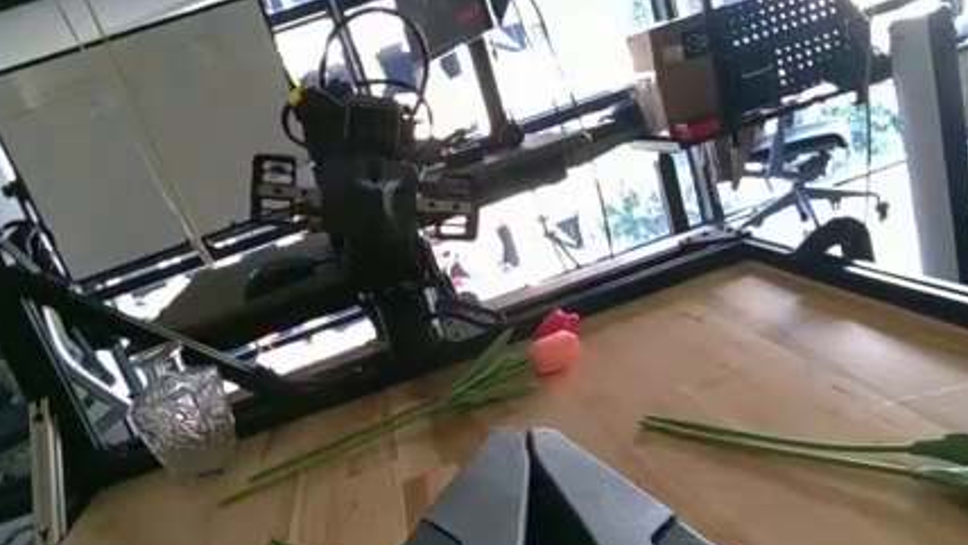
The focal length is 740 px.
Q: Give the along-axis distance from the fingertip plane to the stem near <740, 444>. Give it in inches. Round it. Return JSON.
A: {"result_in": 12}
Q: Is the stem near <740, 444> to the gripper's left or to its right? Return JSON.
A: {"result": "right"}
